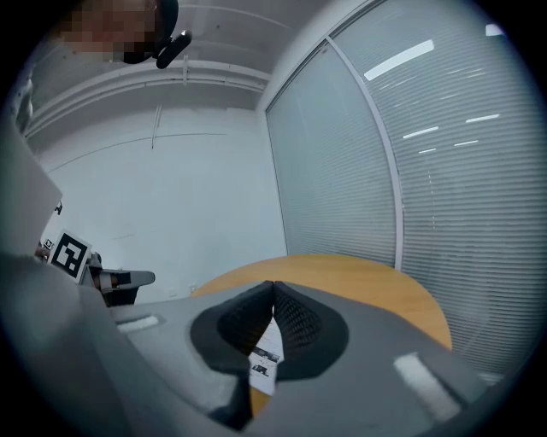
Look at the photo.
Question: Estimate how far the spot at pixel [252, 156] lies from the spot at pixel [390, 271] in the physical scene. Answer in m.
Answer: 1.75m

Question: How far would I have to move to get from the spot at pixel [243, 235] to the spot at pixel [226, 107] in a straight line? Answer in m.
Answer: 1.82m

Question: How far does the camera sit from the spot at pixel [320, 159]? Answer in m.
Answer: 0.88m

